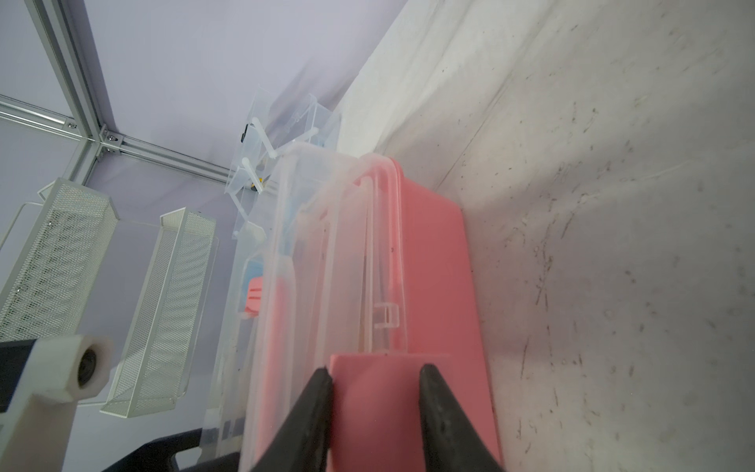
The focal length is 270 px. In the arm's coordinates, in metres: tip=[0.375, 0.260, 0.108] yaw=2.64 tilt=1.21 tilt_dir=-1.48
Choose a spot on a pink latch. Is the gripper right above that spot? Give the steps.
Pink latch: at (380, 408)
Where the gripper would land: (374, 382)
Offset right in the picture ~ 0.009 m
Offset up in the picture ~ -0.006 m
Picture right, in the arm's axes = (cos(yaw), sin(yaw)) = (cos(2.64), sin(2.64)) = (-0.877, 0.481)
Picture up, in the arm's axes = (-sin(yaw), cos(yaw)) = (-0.481, -0.877)
Move = offset right * picture right + offset up * picture up = 0.009 * (-0.877, 0.481) + (-0.006) * (-0.481, -0.877) = (-0.005, 0.010) m
Goal = tip + move = (0.375, 0.260) + (-0.005, 0.010) = (0.370, 0.270) m
Distance to move = sqrt((-0.005)**2 + 0.010**2) = 0.011 m
Lined up (within 0.02 m)? 0.011 < 0.02, so yes
